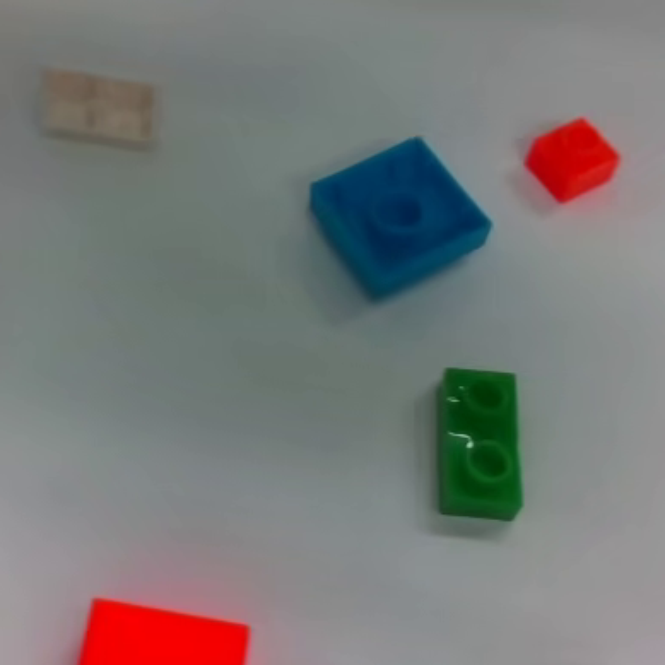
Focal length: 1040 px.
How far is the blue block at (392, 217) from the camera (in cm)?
25.6
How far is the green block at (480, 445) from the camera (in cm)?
22.8
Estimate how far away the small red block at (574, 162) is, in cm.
26.0
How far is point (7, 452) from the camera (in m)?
0.238
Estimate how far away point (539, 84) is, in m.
0.285
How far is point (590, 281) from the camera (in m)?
0.255
